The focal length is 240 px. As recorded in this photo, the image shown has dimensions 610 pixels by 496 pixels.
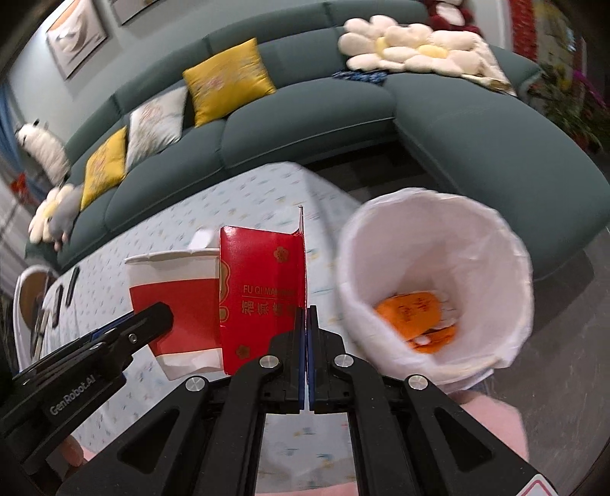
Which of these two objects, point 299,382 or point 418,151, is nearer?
point 299,382

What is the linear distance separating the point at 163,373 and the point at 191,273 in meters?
0.24

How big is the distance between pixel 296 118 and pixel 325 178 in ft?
1.24

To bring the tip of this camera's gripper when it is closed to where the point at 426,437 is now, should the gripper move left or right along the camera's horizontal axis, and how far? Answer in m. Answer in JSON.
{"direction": "right", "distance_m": 0.030}

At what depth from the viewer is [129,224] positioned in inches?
33.23

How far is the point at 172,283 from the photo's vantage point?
13.1cm

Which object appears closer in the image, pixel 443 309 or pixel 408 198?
pixel 408 198

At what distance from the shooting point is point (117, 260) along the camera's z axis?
45.1cm

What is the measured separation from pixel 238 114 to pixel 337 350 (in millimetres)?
1083

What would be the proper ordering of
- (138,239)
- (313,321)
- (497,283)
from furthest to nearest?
(138,239) → (497,283) → (313,321)

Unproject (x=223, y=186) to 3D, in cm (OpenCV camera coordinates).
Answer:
(-18.3, -15.4, 47.7)

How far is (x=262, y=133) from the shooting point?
75.2 cm

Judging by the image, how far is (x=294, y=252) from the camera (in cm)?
13.9

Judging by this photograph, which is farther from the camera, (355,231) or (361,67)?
(361,67)

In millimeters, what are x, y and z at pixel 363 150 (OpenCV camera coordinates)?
(293, -552, 1123)

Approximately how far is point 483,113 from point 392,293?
0.66 m

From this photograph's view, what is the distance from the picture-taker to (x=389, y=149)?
3.578ft

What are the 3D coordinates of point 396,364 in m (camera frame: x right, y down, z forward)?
(0.083, 0.100, 0.190)

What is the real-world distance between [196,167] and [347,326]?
0.82m

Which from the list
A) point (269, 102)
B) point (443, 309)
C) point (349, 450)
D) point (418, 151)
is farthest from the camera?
point (269, 102)

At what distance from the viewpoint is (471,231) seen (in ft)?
0.94

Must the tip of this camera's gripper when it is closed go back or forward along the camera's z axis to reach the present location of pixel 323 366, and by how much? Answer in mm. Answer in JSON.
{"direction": "back", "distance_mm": 50}

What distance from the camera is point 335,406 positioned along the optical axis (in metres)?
0.07

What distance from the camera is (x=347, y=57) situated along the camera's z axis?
0.92 metres

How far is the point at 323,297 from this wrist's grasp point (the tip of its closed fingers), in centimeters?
14.5

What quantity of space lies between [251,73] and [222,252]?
1146 millimetres

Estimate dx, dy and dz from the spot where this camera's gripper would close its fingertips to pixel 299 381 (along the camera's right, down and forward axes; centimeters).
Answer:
(-0.4, 0.6, -5.7)
